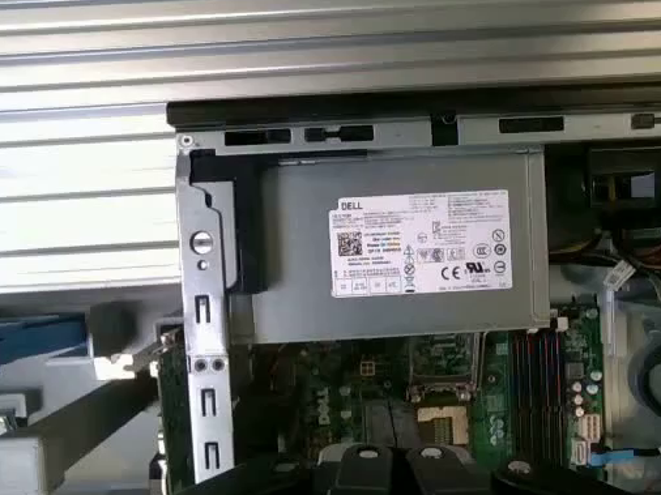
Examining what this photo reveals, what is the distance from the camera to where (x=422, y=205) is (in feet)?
0.726

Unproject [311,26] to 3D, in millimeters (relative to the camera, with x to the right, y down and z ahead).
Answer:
(-13, -158, 378)

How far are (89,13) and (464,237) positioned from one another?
0.327 meters

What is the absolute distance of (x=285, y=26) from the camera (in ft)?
1.244

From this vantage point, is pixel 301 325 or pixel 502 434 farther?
pixel 502 434

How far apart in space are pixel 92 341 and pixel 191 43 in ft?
0.720

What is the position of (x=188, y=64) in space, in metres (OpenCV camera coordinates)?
(-0.102, -0.131, 0.382)

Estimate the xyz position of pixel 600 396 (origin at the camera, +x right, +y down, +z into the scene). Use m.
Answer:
(0.195, 0.107, 0.357)

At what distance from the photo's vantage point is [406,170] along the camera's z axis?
0.728 feet

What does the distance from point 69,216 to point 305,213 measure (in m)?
0.242

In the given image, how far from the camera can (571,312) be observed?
1.175ft

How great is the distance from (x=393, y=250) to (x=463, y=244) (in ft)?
0.098

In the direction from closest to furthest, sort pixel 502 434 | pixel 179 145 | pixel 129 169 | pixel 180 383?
pixel 179 145 < pixel 180 383 < pixel 502 434 < pixel 129 169

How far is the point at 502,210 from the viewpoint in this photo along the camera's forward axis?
0.723 feet

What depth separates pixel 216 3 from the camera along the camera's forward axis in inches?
15.02

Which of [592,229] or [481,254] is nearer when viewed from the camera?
[481,254]

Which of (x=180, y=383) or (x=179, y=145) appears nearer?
(x=179, y=145)

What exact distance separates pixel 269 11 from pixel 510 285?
0.896ft

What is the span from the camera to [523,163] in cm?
22.0

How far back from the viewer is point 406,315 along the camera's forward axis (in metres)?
0.221

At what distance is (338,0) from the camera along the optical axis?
37.8cm

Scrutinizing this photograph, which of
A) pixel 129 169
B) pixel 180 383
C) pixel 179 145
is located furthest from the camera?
pixel 129 169
